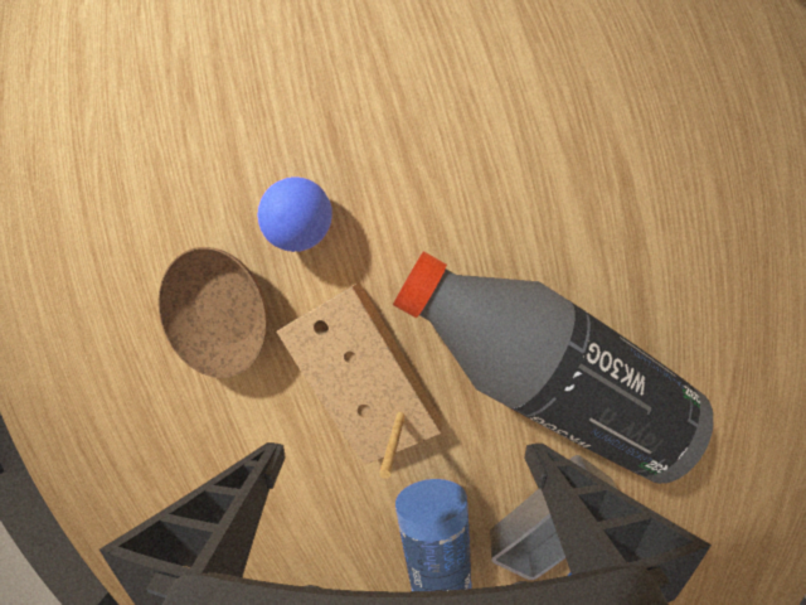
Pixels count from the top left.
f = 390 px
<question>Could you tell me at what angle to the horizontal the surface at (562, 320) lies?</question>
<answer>approx. 47°</answer>
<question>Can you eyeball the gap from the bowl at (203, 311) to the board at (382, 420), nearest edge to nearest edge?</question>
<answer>approx. 0.2 inches</answer>
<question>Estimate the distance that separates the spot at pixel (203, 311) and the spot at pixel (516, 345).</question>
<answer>approx. 7.7 inches</answer>
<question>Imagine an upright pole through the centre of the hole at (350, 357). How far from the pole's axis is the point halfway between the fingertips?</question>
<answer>approx. 1.6 inches</answer>
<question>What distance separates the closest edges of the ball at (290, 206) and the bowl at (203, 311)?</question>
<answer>approx. 0.8 inches</answer>
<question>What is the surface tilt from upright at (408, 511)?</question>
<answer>approx. 1°</answer>
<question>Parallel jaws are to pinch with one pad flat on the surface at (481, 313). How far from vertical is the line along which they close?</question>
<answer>approx. 31°</answer>
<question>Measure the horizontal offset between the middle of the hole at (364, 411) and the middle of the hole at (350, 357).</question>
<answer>approx. 1.3 inches</answer>
